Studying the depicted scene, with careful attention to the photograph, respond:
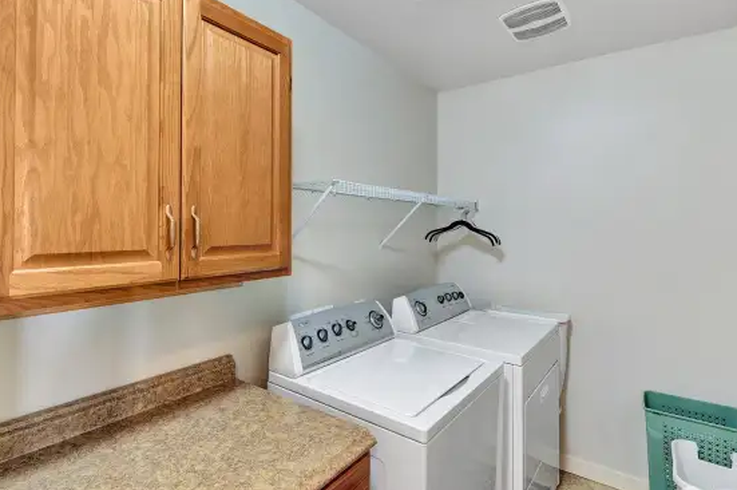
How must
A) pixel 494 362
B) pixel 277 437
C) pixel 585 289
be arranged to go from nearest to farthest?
pixel 277 437, pixel 494 362, pixel 585 289

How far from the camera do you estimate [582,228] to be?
7.86ft

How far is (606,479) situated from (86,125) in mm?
2959

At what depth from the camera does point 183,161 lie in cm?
97

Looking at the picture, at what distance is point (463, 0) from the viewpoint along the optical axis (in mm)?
1739

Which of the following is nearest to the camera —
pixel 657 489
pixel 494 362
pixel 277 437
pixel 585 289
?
pixel 277 437

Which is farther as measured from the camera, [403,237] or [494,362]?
[403,237]

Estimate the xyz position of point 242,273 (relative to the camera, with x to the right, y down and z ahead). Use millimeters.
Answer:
(-376, 85, 1172)

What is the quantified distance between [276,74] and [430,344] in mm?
1334

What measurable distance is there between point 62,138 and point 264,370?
1.16m

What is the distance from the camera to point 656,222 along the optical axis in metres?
2.20

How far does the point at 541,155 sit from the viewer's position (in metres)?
2.51

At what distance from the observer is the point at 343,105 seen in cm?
204

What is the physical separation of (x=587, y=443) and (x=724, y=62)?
7.15 ft

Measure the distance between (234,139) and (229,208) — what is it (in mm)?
195

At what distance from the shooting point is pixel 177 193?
3.16 feet

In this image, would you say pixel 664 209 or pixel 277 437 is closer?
pixel 277 437

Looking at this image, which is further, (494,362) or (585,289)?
(585,289)

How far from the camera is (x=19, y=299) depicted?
0.74 meters

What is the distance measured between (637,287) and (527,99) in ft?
4.22

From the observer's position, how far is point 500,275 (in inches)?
105

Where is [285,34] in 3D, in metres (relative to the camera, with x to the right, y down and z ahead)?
(-0.37, -0.94, 1.73)

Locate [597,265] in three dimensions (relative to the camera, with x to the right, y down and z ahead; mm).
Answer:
(1330, 118, 2357)
